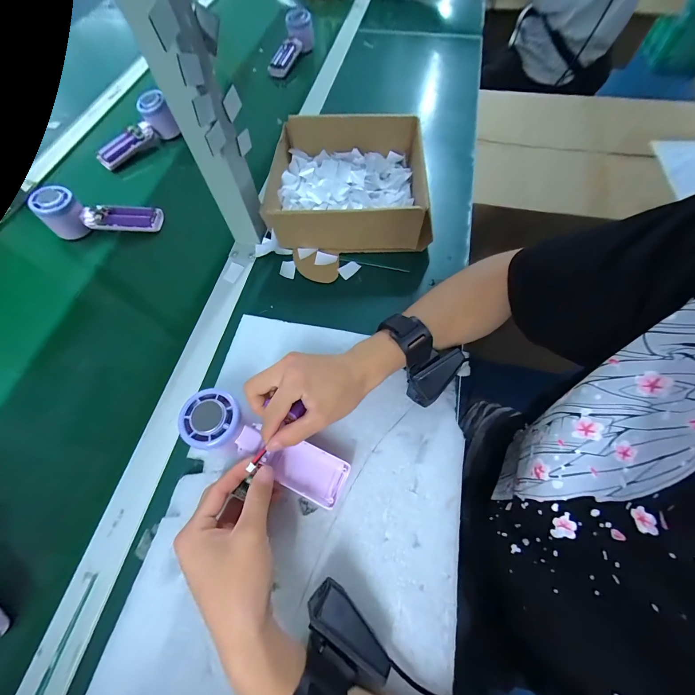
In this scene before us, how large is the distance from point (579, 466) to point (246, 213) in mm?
450

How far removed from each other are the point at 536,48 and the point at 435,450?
117.6cm

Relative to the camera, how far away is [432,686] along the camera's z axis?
242mm

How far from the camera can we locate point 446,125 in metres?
0.553

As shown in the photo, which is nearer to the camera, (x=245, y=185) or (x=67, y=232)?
(x=245, y=185)

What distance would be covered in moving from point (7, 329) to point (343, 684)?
0.827m

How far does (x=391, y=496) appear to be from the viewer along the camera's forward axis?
299mm

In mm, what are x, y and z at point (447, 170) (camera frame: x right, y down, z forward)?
(167, -296, 512)

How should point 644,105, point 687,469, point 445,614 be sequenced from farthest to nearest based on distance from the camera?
point 644,105
point 445,614
point 687,469

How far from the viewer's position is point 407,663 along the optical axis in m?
0.249

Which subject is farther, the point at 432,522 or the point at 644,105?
the point at 644,105

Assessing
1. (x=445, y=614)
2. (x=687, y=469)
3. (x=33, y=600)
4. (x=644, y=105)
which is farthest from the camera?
(x=644, y=105)

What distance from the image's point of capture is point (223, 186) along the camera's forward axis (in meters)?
0.373

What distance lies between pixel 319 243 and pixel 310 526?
0.347 m

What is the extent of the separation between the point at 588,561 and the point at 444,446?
132 millimetres

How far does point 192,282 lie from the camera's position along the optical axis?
0.762 m

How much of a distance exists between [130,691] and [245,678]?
140 mm

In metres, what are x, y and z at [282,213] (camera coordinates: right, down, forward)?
(-0.081, -0.167, 0.382)

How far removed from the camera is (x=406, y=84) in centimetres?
79.6

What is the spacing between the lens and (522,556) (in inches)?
10.44

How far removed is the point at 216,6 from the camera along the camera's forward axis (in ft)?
3.753

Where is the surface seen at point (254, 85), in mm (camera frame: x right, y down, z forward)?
(-215, -608, 712)

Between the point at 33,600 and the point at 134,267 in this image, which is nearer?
the point at 33,600
